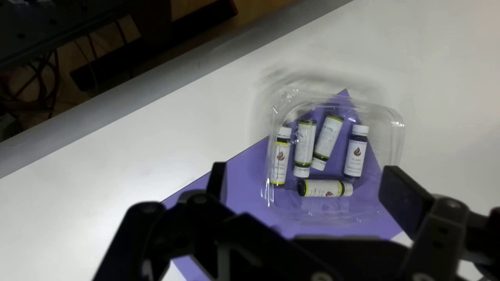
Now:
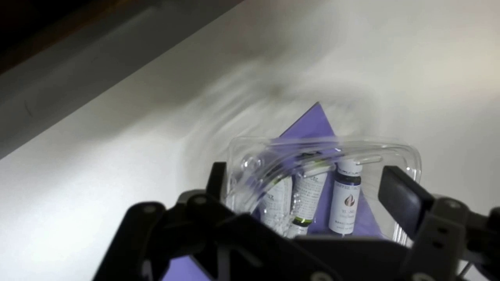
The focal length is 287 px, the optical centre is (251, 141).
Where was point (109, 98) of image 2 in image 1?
[224, 65]
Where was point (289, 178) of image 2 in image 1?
[314, 126]
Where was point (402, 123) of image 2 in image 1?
[408, 111]
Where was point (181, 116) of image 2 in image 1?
[256, 80]
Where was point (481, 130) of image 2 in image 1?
[493, 133]
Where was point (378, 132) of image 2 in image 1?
[387, 114]
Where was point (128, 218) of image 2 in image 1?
on the gripper
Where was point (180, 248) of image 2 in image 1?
on the gripper
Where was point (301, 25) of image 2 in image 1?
[330, 38]
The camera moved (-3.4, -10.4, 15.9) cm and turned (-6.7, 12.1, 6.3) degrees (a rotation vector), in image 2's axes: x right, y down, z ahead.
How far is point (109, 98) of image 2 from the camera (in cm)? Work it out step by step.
Same point in image 1: (224, 65)
Lens distortion: small
Corrected for the turn = (224, 65) rotated by (6.7, -12.1, -6.3) degrees = (147, 30)
Disparity in y = 30 - 98 = -68 px
Pixels from centre = 30 - 141 = -111 px
Depth = (focal length * move down - pixels from centre * move ahead) / disparity = (287 * (-10.4) - (-111) * 15.9) / (-68) = (-2984.8 - (-1764.9)) / (-68) = -1219.9 / (-68) = 17.9 cm
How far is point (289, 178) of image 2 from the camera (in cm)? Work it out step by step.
Same point in image 1: (314, 126)
Lens distortion: small
Corrected for the turn = (314, 126) rotated by (6.7, -12.1, -6.3) degrees = (249, 89)
Disparity in y = 89 - 178 = -89 px
Pixels from centre = 89 - 141 = -52 px
Depth = (focal length * move down - pixels from centre * move ahead) / disparity = (287 * (-10.4) - (-52) * 15.9) / (-89) = (-2984.8 - (-826.8)) / (-89) = -2158 / (-89) = 24.2 cm
